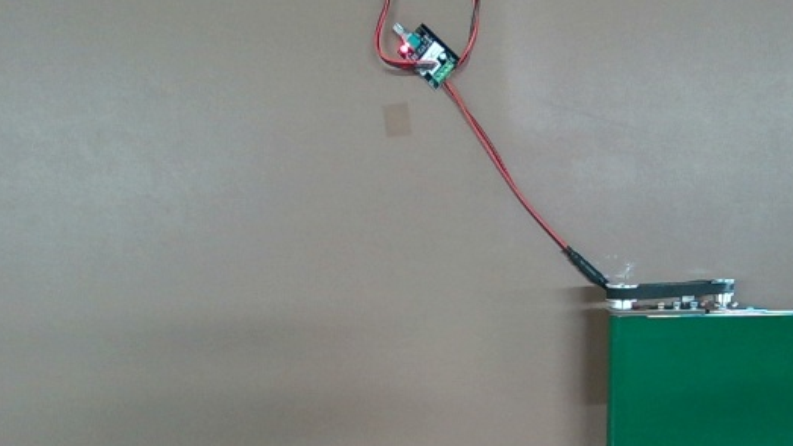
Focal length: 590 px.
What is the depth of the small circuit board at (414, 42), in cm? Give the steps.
Actual size ≈ 6.5 cm
Opposite edges: (397, 24), (447, 75)
Size in the image = √((447 − 397)² + (75 − 24)²) = 71 px
Depth = focal length × actual size ÷ size in the image = 590 × 6.5 ÷ 71 = 54.0 cm
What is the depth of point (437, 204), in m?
0.557
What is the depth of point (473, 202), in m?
0.556
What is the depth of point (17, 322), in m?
0.573
